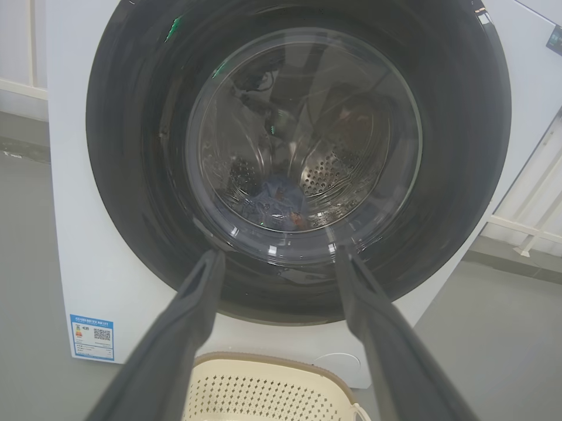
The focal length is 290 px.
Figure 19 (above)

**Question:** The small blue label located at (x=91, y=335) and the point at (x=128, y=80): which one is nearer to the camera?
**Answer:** The point at (x=128, y=80)

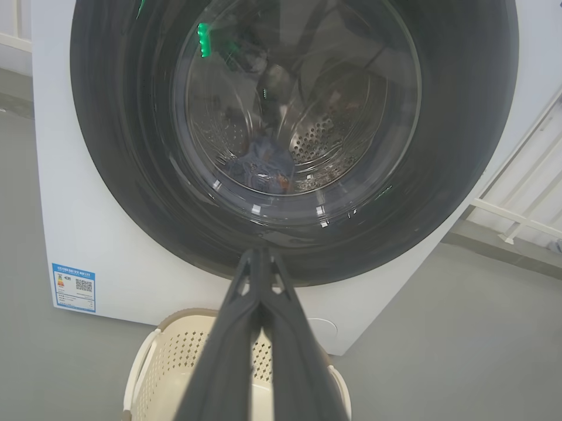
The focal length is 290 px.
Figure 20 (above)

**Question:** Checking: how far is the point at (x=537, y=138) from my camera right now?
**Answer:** 43.3in

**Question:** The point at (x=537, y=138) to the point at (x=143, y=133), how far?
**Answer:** 55.4in

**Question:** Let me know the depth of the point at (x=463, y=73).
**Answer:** 11.6in

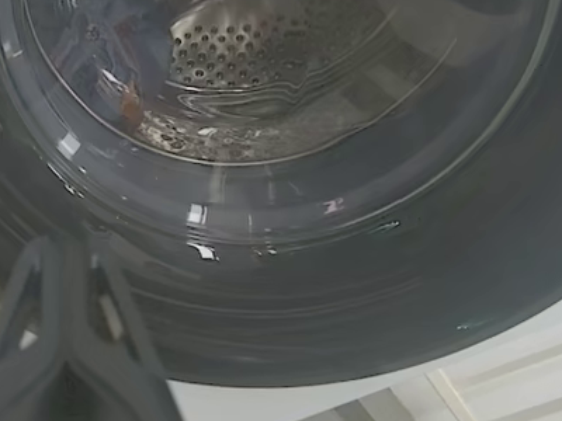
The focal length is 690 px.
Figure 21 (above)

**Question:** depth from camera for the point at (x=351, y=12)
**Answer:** 16.2in

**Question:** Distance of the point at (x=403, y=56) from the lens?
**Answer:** 16.4in

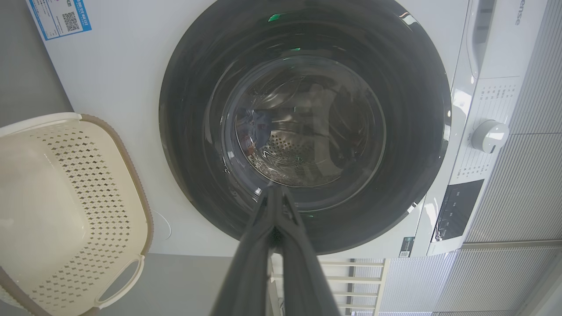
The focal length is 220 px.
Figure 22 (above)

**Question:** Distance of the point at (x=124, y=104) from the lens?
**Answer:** 14.7in

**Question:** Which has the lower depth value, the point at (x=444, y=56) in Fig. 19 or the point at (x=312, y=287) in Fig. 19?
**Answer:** The point at (x=444, y=56) in Fig. 19

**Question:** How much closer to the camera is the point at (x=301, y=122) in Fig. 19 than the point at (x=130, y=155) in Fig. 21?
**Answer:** 2.6in

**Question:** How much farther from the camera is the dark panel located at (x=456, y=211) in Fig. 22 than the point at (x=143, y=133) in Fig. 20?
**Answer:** 3.8in

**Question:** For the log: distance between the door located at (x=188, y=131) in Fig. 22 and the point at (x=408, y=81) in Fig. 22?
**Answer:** 13.5in

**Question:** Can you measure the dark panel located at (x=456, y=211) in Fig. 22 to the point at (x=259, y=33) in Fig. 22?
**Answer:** 18.9in

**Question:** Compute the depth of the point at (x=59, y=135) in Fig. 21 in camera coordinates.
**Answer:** 15.7in

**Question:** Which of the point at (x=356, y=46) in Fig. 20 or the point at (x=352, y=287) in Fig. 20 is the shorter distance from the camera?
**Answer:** The point at (x=356, y=46) in Fig. 20

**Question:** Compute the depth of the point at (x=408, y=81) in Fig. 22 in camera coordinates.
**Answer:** 11.5in

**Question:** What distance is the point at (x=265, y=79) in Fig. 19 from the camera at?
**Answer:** 12.7in

